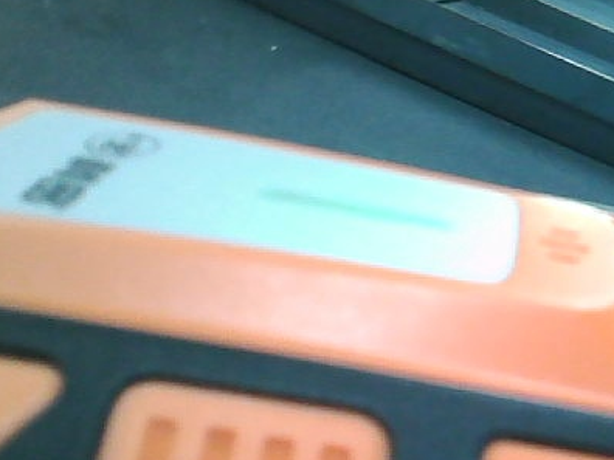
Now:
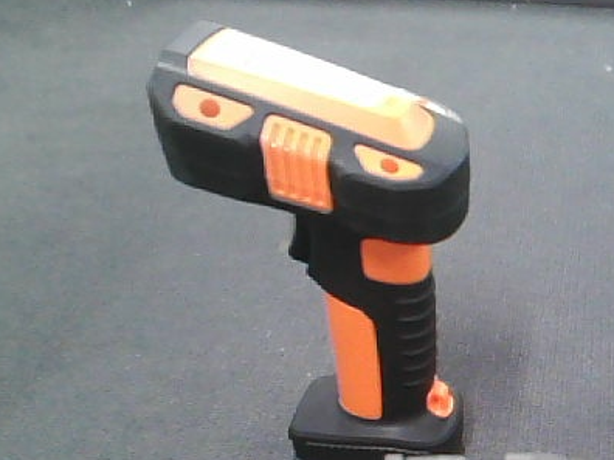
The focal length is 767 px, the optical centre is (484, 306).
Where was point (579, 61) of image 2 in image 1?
out of view
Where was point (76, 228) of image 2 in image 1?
hidden
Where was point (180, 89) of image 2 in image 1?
out of view
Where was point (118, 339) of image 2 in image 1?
out of view
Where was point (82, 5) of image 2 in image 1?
[178, 28]
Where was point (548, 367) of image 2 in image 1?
out of view
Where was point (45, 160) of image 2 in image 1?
hidden
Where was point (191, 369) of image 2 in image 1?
out of view
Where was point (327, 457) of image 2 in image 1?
out of view
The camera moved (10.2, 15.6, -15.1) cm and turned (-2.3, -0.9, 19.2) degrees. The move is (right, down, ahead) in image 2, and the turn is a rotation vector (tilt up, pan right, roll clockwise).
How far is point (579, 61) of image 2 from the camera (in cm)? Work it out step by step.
Match in image 1: out of view, so can't triangulate
Depth by eye ≈ 73.5 cm
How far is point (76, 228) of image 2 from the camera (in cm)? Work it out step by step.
Match in image 1: hidden, so can't triangulate
Depth by eye ≈ 50.5 cm
